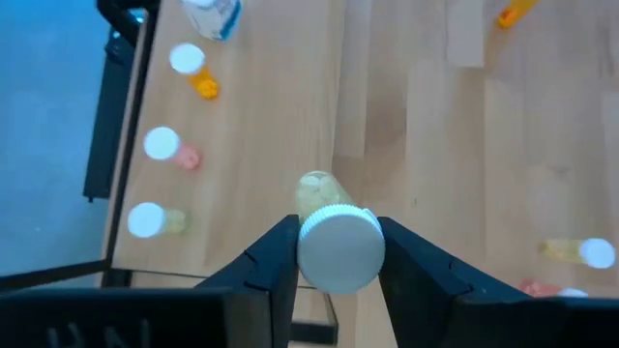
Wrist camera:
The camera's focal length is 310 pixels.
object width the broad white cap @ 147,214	2.7 centimetres.
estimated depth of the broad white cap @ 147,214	24.0 centimetres.
